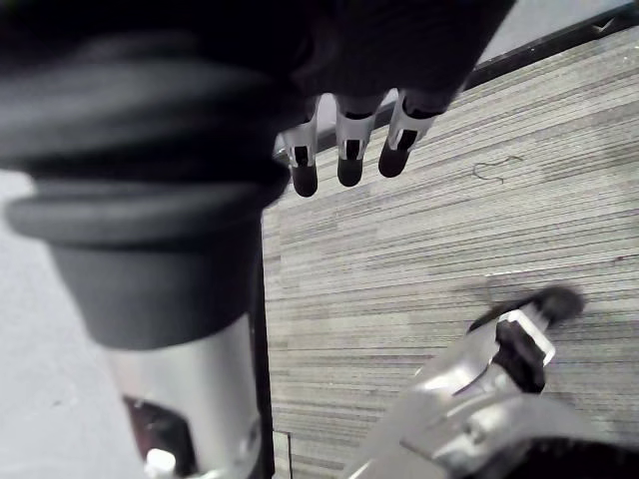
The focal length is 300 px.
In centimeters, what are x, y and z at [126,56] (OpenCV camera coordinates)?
(-2.8, -2.9, 4.5)

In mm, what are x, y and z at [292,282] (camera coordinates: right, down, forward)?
(-52, 87, 831)

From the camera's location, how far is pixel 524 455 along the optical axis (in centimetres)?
18.2

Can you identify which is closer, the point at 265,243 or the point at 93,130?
the point at 93,130

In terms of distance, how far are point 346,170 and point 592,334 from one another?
575mm

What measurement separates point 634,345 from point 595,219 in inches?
8.37

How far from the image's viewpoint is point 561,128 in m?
0.558

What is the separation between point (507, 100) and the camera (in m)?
0.618

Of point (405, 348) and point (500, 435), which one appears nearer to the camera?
point (500, 435)

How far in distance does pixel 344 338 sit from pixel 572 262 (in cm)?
46.7

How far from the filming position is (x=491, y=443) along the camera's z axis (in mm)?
195

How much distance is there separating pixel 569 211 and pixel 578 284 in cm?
13.2

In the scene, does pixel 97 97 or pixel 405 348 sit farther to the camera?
pixel 405 348

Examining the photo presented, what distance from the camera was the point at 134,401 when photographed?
0.269ft

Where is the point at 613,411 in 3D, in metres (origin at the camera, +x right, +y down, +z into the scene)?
(0.481, 0.255, 0.464)

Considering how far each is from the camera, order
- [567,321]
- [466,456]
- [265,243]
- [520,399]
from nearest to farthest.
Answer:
1. [466,456]
2. [520,399]
3. [567,321]
4. [265,243]

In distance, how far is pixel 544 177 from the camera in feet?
1.844

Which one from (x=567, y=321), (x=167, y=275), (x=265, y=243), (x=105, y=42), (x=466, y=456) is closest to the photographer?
(x=105, y=42)

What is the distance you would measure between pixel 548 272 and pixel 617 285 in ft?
0.312

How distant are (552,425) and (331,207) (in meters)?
0.645

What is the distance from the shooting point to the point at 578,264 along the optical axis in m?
0.517

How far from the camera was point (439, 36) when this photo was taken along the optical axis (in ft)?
0.213

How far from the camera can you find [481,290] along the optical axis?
0.589 metres
